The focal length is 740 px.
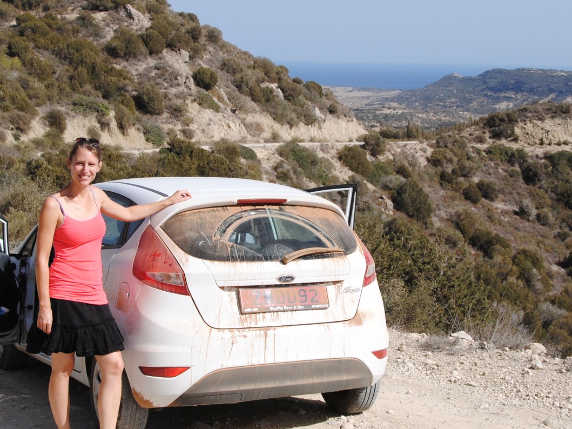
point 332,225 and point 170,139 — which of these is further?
point 170,139

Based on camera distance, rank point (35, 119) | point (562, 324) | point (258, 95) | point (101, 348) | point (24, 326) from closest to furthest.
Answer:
point (101, 348)
point (24, 326)
point (562, 324)
point (35, 119)
point (258, 95)

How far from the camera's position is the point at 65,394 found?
4301mm

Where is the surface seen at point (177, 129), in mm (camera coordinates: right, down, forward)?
(-4706, -3699, 32332)

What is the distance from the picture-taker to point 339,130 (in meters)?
40.8

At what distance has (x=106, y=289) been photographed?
4516 mm

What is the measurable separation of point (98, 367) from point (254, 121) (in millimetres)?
32843

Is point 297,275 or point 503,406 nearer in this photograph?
point 297,275

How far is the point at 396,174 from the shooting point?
33388mm

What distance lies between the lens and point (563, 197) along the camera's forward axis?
3646 centimetres

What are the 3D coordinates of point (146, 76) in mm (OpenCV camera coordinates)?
(-6581, -6508, 35007)

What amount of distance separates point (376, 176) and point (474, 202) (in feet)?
16.9

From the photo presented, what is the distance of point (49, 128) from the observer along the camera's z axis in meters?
27.6

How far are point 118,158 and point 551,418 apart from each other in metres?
17.1

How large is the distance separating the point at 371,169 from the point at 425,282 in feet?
70.4

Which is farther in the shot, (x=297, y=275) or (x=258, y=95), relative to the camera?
(x=258, y=95)

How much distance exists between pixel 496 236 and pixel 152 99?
52.0 feet

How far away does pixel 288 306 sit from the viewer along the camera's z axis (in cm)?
420

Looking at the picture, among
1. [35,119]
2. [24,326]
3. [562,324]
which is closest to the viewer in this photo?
[24,326]

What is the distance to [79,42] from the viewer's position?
114 feet

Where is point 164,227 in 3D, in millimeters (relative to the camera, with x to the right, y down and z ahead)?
(-677, 68, 4200)

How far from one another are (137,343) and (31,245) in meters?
2.20

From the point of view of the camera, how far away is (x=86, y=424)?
16.2 feet
